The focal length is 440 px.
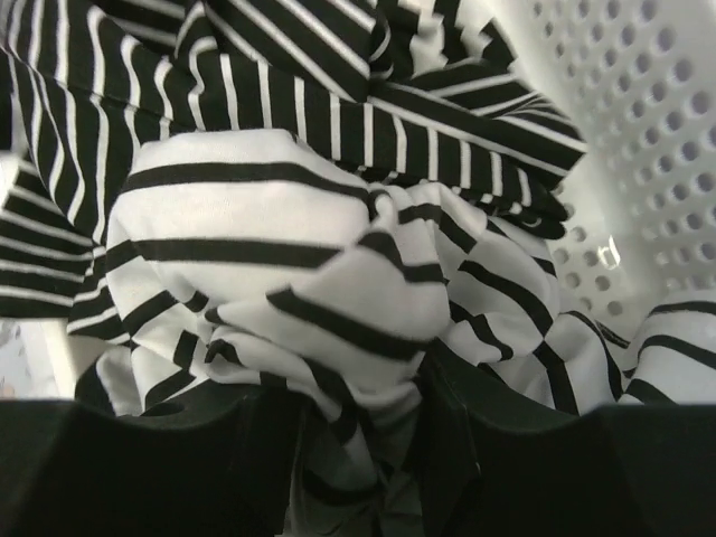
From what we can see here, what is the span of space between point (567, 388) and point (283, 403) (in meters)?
0.095

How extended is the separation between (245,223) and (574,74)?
220 mm

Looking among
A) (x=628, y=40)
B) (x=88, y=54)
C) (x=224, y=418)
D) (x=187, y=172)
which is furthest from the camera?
(x=628, y=40)

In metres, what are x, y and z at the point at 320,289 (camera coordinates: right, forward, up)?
(-0.007, 0.082, -0.003)

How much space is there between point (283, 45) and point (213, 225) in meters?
0.057

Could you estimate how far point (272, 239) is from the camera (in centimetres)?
8.4

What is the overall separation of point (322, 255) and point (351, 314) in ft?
0.042

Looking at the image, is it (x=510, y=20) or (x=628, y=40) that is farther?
(x=510, y=20)

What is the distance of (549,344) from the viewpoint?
0.138 m

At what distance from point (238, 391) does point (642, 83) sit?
0.230 m

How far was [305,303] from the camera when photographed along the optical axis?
8.3 cm

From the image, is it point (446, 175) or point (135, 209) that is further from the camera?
point (446, 175)

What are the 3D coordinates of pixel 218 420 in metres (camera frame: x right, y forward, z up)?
(-0.021, 0.065, -0.022)

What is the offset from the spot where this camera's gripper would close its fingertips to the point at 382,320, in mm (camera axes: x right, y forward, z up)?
(6, -62, 10)

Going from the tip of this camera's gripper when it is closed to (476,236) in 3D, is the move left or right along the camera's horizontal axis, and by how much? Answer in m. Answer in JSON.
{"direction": "right", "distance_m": 0.033}

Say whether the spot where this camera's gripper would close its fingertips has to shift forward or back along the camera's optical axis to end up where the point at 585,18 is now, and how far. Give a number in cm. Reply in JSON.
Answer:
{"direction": "forward", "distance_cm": 7.1}

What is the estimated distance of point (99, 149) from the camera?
0.120 metres

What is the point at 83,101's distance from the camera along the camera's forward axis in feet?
0.379

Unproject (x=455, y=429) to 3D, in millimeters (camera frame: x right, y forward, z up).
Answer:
(16, 72, -26)

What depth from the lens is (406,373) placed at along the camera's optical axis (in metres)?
0.093

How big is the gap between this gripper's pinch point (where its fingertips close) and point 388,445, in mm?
52

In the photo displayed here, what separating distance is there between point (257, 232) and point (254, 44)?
2.36 inches

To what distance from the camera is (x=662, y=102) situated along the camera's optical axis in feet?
0.658

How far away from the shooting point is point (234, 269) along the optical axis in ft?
0.279

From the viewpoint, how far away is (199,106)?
0.111 meters

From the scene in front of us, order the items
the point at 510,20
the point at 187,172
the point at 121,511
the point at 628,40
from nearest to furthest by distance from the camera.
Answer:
1. the point at 121,511
2. the point at 187,172
3. the point at 628,40
4. the point at 510,20

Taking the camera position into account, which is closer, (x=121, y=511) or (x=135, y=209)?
(x=121, y=511)
